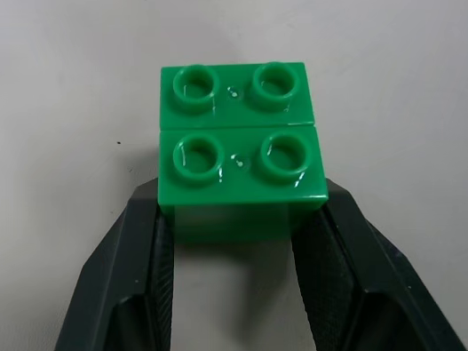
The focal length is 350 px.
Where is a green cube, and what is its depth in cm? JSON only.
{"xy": [242, 173], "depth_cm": 7.4}
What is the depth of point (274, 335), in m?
0.085
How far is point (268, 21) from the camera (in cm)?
12.8
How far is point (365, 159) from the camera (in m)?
0.103
